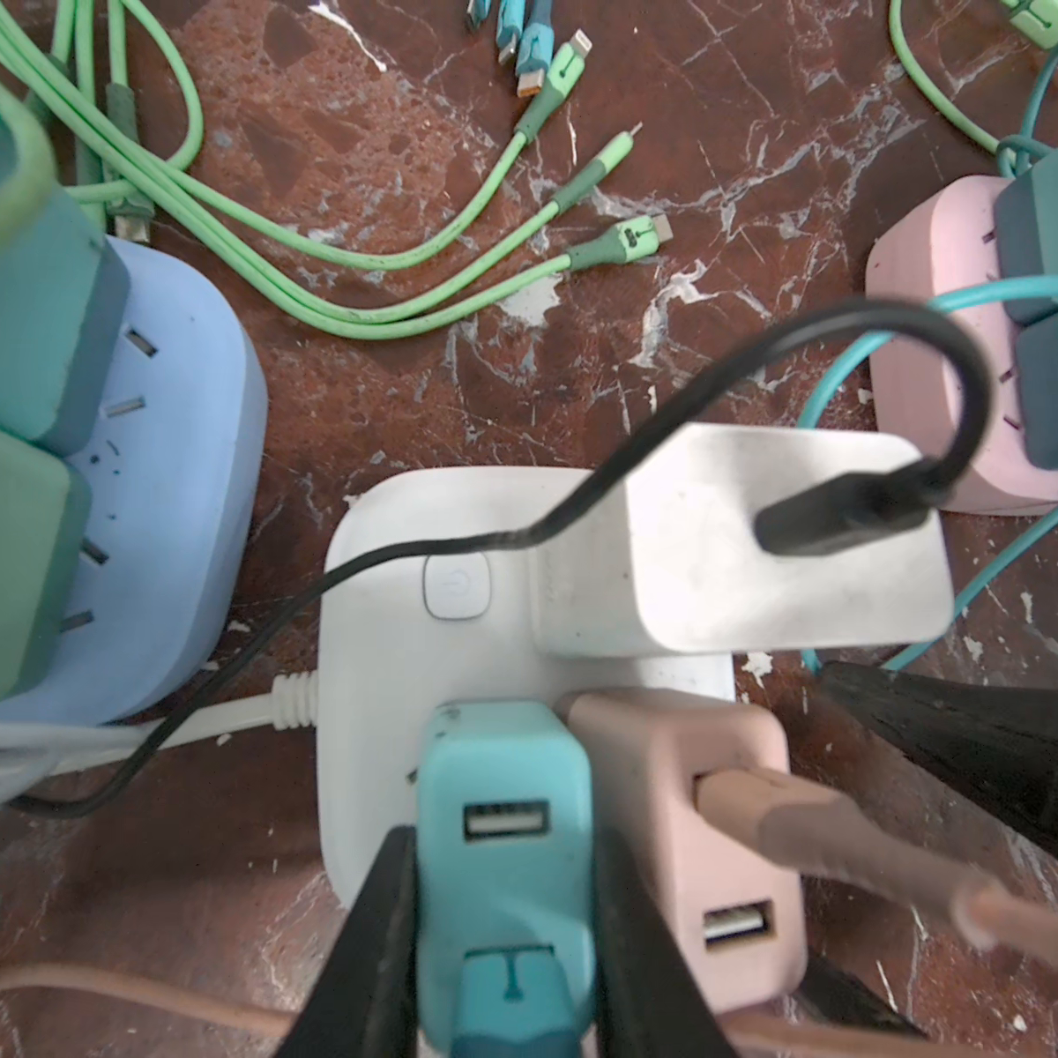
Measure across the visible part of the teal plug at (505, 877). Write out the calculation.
Real span ≈ 2.4 cm
Opposite edges: (418, 877), (591, 877)
Span in pixels = 591 - 418 = 173 px
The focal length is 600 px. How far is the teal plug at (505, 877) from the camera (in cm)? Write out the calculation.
Distance from the camera = focal length * real span / span in pixels = 600 * 2.4 / 173 = 8.3 cm
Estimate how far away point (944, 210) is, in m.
0.18
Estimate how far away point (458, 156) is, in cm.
18.1
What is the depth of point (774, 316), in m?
0.20
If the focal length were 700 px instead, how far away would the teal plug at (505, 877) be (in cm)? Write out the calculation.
Distance from the camera = focal length * real span / span in pixels = 700 * 2.4 / 173 = 9.7 cm
